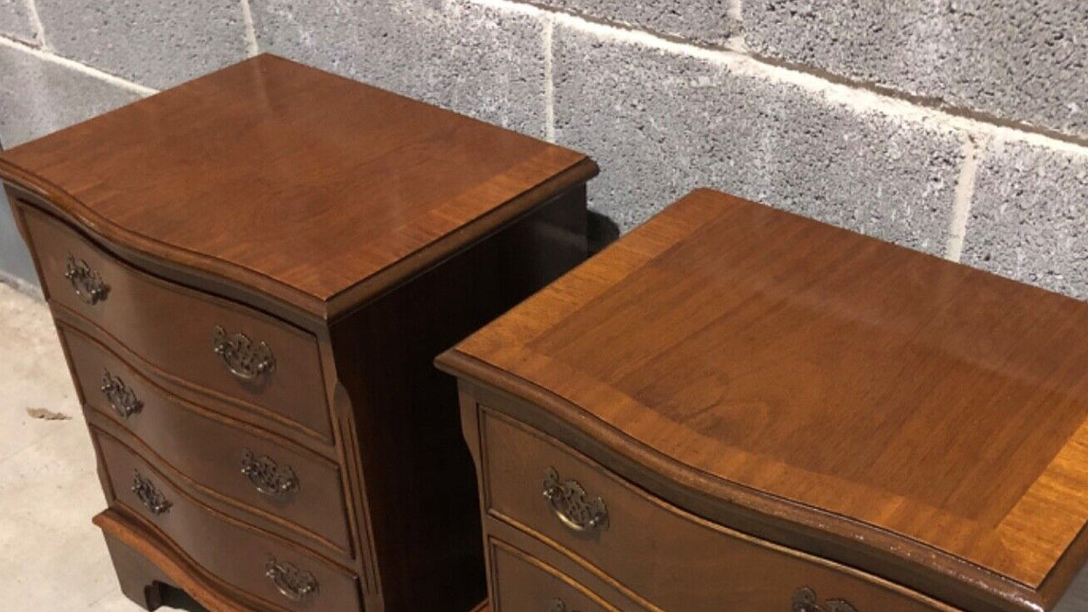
Estimate depth: the drawer front at pixel (742,583).
=> about 138 cm
Which one's further back, the concrete block at pixel (744,140) or the polished wood top at pixel (854,388)?
=> the concrete block
